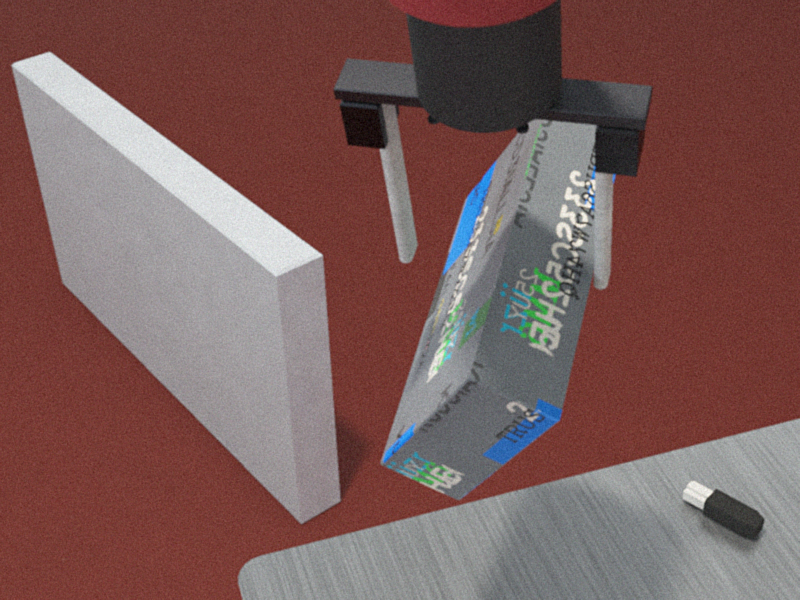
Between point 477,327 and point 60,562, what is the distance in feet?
4.26

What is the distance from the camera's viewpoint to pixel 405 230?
531 mm

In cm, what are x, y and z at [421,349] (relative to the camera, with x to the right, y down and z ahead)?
(1.0, 2.4, 57.1)

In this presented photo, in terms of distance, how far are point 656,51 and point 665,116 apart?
331mm

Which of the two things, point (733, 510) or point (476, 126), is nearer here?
point (476, 126)

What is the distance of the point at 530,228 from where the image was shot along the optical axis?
1.695 feet

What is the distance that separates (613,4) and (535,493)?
8.418 ft

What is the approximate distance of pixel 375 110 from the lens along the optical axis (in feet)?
1.54

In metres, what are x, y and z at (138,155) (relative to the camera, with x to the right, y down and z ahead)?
(-0.362, -0.200, 1.654)

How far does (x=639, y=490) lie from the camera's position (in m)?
0.76

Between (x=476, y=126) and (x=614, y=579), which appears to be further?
(x=614, y=579)

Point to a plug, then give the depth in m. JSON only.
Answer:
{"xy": [725, 510], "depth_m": 0.726}

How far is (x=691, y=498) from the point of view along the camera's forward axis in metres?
0.74

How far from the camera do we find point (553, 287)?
50.6 cm

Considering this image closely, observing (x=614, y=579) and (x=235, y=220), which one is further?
(x=235, y=220)

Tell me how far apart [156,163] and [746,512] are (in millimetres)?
1107

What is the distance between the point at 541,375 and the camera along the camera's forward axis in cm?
48.1

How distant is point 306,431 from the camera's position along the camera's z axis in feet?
5.22
